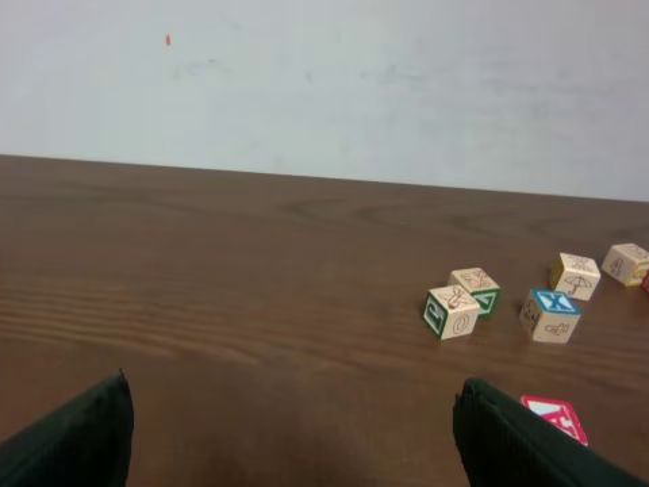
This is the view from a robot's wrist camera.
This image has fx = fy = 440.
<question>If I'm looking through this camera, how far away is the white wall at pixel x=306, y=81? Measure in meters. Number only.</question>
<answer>0.551</answer>
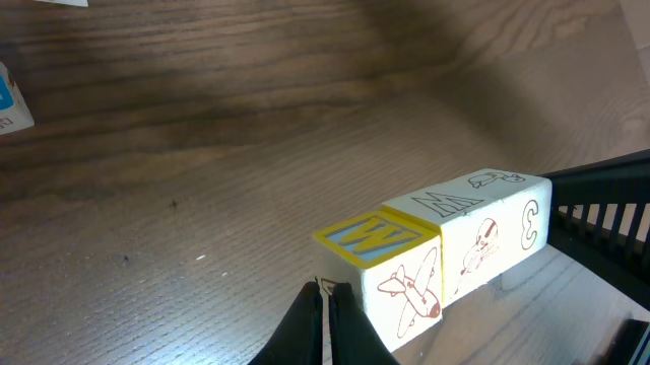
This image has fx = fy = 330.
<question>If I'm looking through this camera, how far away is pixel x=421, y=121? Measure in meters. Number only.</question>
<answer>0.303</answer>
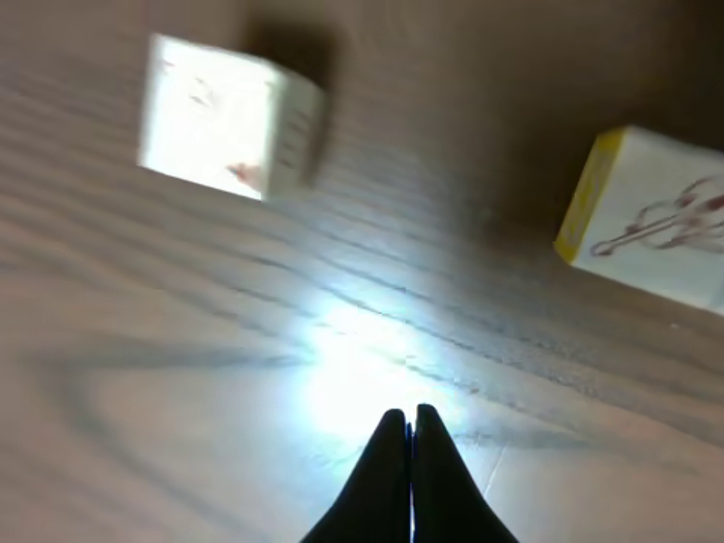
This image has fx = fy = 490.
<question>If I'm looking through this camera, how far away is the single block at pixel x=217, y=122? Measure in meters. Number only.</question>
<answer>0.117</answer>
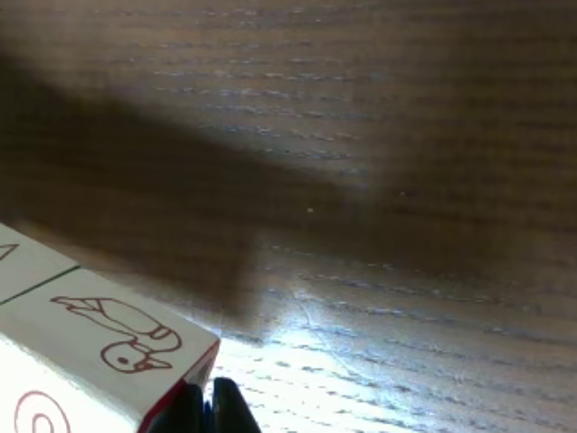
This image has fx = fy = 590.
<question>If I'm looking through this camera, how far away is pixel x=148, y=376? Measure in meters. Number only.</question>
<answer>0.083</answer>
